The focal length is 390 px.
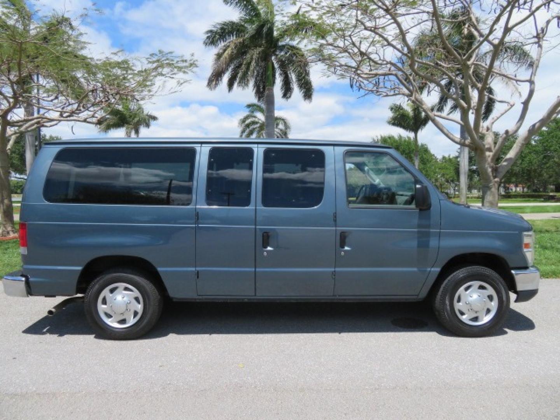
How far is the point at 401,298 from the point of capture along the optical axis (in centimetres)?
438

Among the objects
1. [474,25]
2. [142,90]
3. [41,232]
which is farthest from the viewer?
[142,90]

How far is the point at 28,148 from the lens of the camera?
18.4 meters

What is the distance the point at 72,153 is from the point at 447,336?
461 cm

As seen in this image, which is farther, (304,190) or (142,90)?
(142,90)

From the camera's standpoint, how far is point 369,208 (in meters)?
4.26

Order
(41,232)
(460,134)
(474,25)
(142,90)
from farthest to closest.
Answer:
(460,134)
(142,90)
(474,25)
(41,232)

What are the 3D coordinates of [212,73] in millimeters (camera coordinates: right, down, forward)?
(-3153, -6407, 18438)

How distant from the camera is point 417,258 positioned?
4258 mm

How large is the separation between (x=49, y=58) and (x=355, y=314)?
34.4 feet

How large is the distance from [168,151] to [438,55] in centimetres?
971

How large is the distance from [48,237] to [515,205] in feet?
106

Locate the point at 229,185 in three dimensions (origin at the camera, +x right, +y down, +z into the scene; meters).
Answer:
(-0.55, -0.27, 4.27)

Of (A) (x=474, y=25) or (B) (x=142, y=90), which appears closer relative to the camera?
(A) (x=474, y=25)

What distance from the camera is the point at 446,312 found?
4297mm

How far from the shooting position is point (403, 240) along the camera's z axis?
4.24 meters

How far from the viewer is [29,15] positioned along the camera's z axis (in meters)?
9.98

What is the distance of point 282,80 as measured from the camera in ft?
63.9

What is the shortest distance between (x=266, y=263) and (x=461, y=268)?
7.18ft

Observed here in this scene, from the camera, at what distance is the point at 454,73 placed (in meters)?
12.5

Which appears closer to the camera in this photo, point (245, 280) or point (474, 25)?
point (245, 280)

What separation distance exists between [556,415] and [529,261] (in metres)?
1.94

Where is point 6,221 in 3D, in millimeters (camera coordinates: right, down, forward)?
(-9011, 366, 12938)
